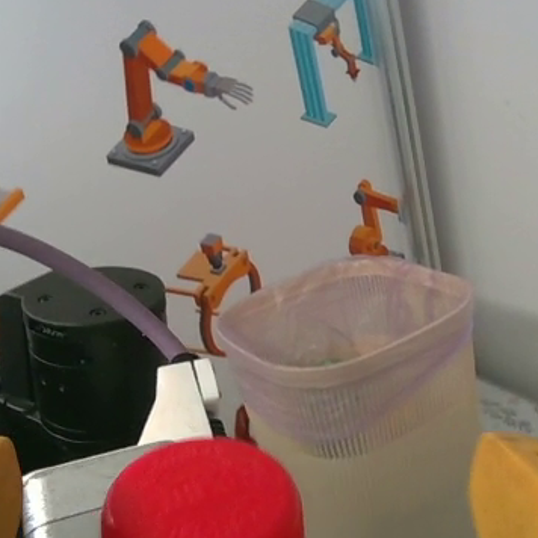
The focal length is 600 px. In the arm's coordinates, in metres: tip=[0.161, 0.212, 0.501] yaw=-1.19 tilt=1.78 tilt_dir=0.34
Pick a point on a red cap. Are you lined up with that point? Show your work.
Red cap: at (203, 523)
Where the gripper would land if lowered vertically: (249, 481)
Gap right in the image ≈ -0.007 m
Gap up in the image ≈ -0.008 m
Image right, in the arm's axes = (cos(yaw), sin(yaw)) = (cos(-1.19), sin(-1.19)) = (0.372, -0.928)
Image up, in the arm's axes = (-sin(yaw), cos(yaw)) = (0.928, 0.372)
Move = gap right × image right + gap up × image up = -0.007 × (0.372, -0.928) + (-0.008) × (0.928, 0.372) = (-0.010, 0.004) m
Target = tip + move = (0.161, 0.212) + (-0.010, 0.004) = (0.151, 0.216) m
Length of the move = √((-0.010)² + 0.004²) = 0.011 m
Lined up (within 0.02 m)? 0.011 < 0.02, so yes
